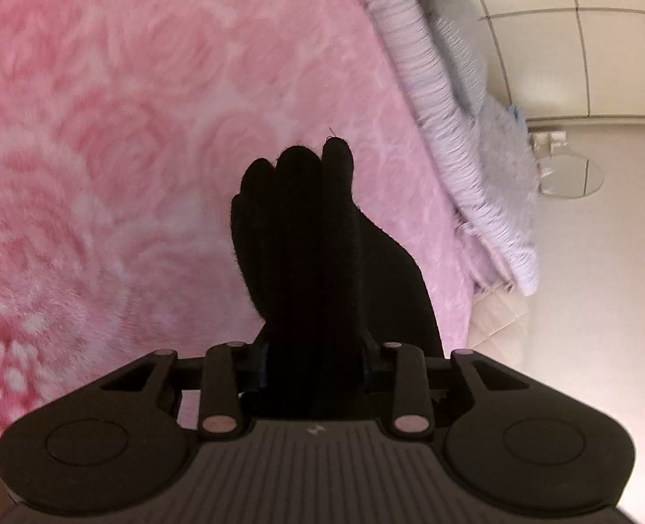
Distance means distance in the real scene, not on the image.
- distance the spot at pixel <538, 24> to the spot at pixel <377, 219>: 2.047 metres
- nearer to lens (the spot at pixel <377, 219> / the spot at pixel <449, 227>): the spot at pixel <377, 219>
- more distant of the spot at pixel <541, 400> / the spot at pixel <87, 348>: the spot at pixel <87, 348>
- the spot at pixel <510, 296> depth (from camera): 1.268 metres
- the spot at pixel <538, 24> distance from lens: 1.308 metres
- distance camera to the spot at pixel <462, 191>: 0.891 metres
